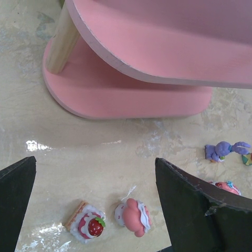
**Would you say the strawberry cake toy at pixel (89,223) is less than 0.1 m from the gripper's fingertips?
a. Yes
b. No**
b. No

